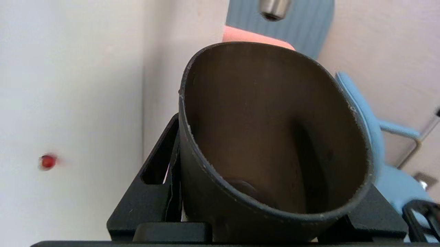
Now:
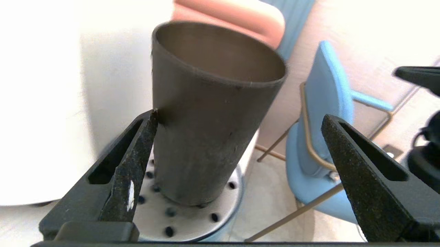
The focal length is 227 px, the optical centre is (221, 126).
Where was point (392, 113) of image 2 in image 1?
[420, 140]
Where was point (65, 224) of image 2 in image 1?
on the gripper
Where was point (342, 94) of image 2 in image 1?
[370, 127]
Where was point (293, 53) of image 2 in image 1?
hidden
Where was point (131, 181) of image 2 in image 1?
on the gripper
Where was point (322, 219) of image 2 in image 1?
out of view
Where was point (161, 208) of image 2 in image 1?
out of view
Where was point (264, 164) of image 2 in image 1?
hidden
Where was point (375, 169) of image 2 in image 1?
on the gripper
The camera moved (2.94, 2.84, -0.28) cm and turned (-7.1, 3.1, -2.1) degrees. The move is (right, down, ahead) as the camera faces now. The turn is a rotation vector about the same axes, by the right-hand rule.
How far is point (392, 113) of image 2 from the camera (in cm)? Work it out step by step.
In image 1: (420, 140)
Lens distortion: small
Corrected for the turn = (420, 140) rotated by (7.1, -3.1, 2.1) degrees = (399, 119)
Shift in x = 399 - 392 = 7 px, too small to triangulate
Depth ≈ 115.9 cm
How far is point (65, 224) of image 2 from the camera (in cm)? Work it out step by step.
In image 1: it moves with the camera, so can't triangulate
Depth ≈ 6.7 cm
